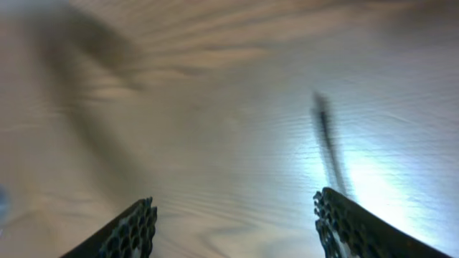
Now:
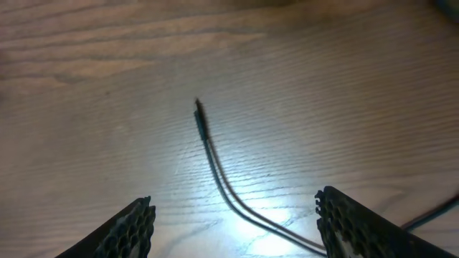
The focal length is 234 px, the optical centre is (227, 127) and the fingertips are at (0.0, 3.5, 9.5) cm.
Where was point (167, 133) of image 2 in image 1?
[278, 130]
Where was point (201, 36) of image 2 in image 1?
[321, 16]
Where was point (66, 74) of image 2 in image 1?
[184, 65]
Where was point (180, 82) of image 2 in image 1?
[296, 72]
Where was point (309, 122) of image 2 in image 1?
out of view
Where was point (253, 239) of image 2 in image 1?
out of view
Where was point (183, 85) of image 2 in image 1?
[299, 75]
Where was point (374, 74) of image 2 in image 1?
out of view
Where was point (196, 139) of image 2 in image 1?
[310, 140]
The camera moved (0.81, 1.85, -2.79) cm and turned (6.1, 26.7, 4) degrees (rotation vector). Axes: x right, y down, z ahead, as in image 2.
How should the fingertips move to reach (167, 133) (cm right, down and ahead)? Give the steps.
Same point in image 1: (278, 130)
Lens distortion: small
With the camera's turn undone = (278, 130) rotated by (-6.1, -26.7, -4) degrees = (168, 156)
Shift in y = 156 − 133 = 23 px
Pixels from centre = 156 − 127 = 29 px
Depth = (focal length × move down − pixels from centre × move ahead) ÷ shift = (234 × 1.85 − 29 × (-2.79)) ÷ 23 = (432.9 − (-80.91)) ÷ 23 = 513.81 ÷ 23 = 22.3 cm
Right of the camera = (x − centre x) × depth ÷ focal length = (167 − 227) × 22.3 ÷ 234 = -5.7 cm
Down from the camera = (y − centre y) × depth ÷ focal length = (133 − 127) × 22.3 ÷ 234 = 0.6 cm
From the fingertips = (right, down, depth) − fingertips = (-5.7, 0.6, 22.3) − (0.0, 3.5, 9.5) = (-5.7, -2.9, 12.8) cm
Between the fingers? no
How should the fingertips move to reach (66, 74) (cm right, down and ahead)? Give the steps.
Same point in image 1: (184, 65)
Lens distortion: small, but the point shifts too little to triangulate reliably
Depth ≈ 22.5 cm
Right of the camera ≈ -15.7 cm
Down from the camera ≈ -5.3 cm
From the fingertips = (right, down, depth) − fingertips = (-15.7, -5.3, 22.5) − (0.0, 3.5, 9.5) = (-15.7, -8.8, 13.0) cm
Between the fingers? no
